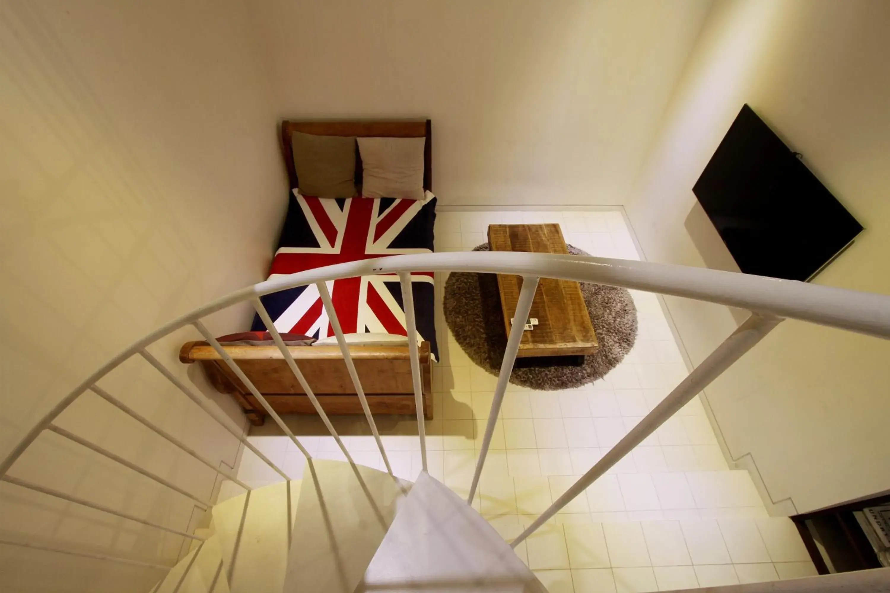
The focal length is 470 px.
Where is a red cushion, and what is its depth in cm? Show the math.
Position in the image: (262, 339)
Edge pixels: (216, 339), (314, 339)
Size in the image = 314 - 216 = 98 px
Real size ≈ 50.4 cm
Depth = focal length * real size / size in the image = 470 * 50.4 / 98 = 241.7 cm
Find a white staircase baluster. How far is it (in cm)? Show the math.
Position in the image: (667, 408)
Edge pixels: (510, 544), (780, 317)
Size in the image = sqrt((780 - 510)^2 + (544 - 317)^2) = 353 px
Real size ≈ 76.3 cm
Depth = focal length * real size / size in the image = 470 * 76.3 / 353 = 101.6 cm
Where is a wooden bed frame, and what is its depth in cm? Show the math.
Position in the image: (326, 359)
Edge pixels: (304, 412), (376, 122)
Size in the image = sqrt((376 - 304)^2 + (412 - 122)^2) = 299 px
Real size ≈ 165.8 cm
Depth = focal length * real size / size in the image = 470 * 165.8 / 299 = 260.6 cm
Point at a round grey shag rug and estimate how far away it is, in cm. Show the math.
Position in the image: (547, 371)
Edge pixels: (446, 315), (633, 346)
Size in the image = sqrt((633 - 446)^2 + (346 - 315)^2) = 190 px
Real size ≈ 137.6 cm
Depth = focal length * real size / size in the image = 470 * 137.6 / 190 = 340.4 cm
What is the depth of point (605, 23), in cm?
305.1
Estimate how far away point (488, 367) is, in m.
3.227
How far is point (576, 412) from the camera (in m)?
3.038
